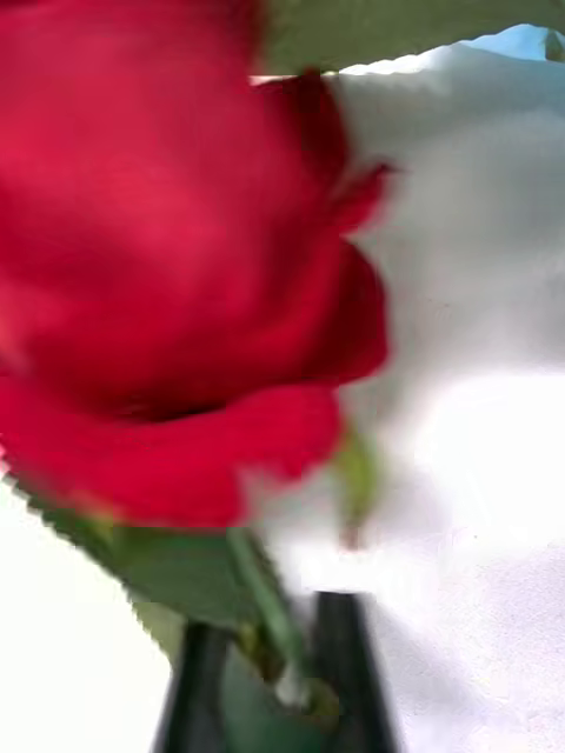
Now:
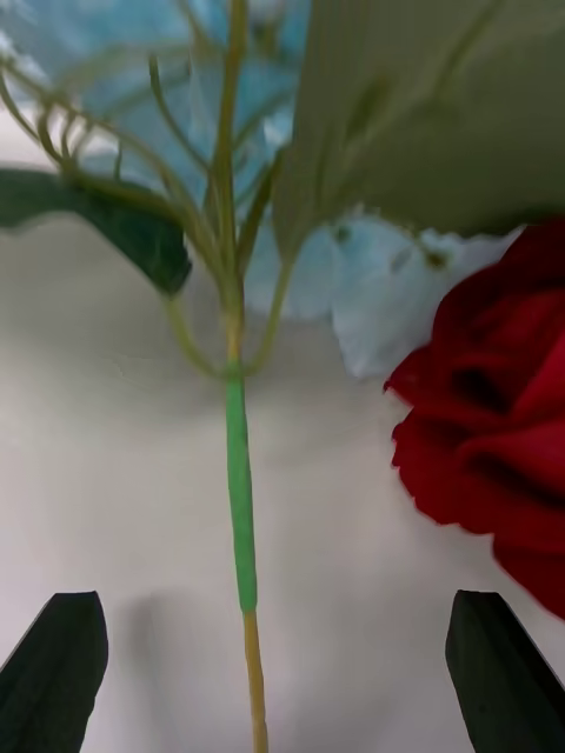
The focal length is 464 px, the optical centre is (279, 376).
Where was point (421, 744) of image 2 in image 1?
out of view
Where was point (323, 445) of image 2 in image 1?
out of view
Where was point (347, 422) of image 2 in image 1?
out of view
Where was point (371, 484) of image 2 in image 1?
out of view
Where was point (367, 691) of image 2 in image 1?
out of view
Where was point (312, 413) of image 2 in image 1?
out of view
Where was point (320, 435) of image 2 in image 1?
out of view
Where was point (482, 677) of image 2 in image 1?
on the gripper
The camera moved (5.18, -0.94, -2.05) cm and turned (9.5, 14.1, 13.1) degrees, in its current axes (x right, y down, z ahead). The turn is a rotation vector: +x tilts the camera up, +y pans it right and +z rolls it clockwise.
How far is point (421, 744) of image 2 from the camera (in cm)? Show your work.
Match in image 1: out of view, so can't triangulate
Depth by eye ≈ 12.5 cm
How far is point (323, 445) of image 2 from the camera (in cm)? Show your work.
Match in image 1: out of view, so can't triangulate
Depth by eye ≈ 13.9 cm
